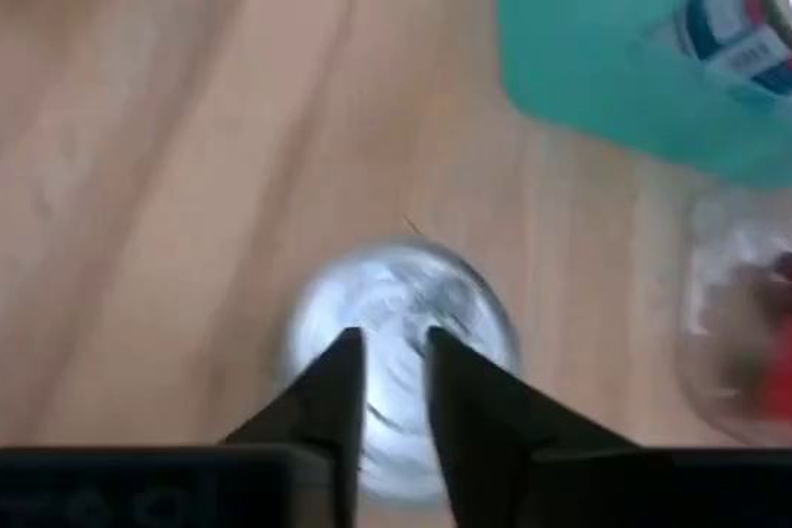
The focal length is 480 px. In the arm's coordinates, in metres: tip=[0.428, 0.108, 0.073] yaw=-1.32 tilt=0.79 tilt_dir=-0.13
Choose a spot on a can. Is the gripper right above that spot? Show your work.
Can: at (745, 35)
Where the gripper would land: (308, 381)
Offset right in the image ≈ 0.213 m
Offset up in the image ≈ 0.178 m
Image right, in the arm's axes = (cos(yaw), sin(yaw)) = (cos(-1.32), sin(-1.32)) = (0.248, -0.969)
Image up, in the arm's axes = (-sin(yaw), cos(yaw)) = (0.969, 0.248)
Move = offset right × image right + offset up × image up = 0.213 × (0.248, -0.969) + 0.178 × (0.969, 0.248) = (0.225, -0.162) m
New position = tip + move = (0.428, 0.108) + (0.225, -0.162) = (0.653, -0.054) m
Distance to move = √(0.225² + (-0.162)²) = 0.277 m
Lined up (within 0.02 m)? 0.277 ≥ 0.02, so no
